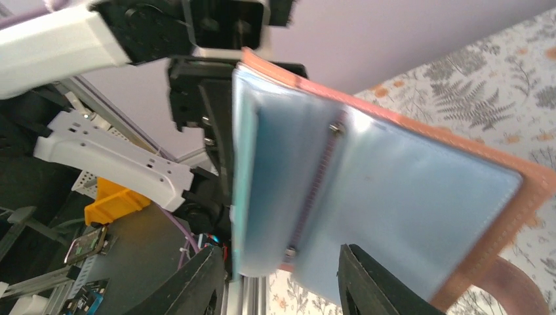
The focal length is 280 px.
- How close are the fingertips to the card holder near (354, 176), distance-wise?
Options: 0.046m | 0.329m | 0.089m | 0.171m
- 0.046m
